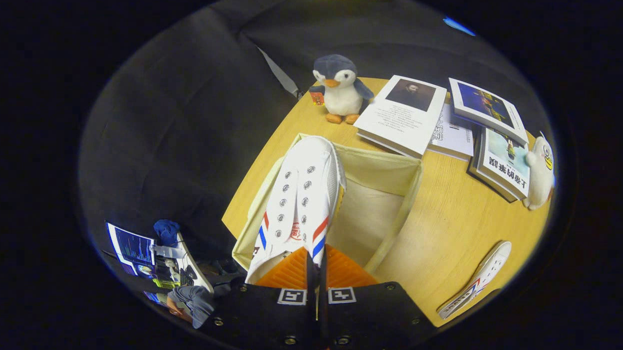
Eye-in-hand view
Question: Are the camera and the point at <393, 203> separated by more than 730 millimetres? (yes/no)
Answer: no

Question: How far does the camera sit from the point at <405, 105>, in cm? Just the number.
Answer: 32.5

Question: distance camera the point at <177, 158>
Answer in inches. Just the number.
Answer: 25.8

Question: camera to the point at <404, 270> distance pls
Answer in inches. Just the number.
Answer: 9.4

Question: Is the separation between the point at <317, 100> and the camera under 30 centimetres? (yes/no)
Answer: no

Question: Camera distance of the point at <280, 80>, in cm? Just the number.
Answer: 92.9

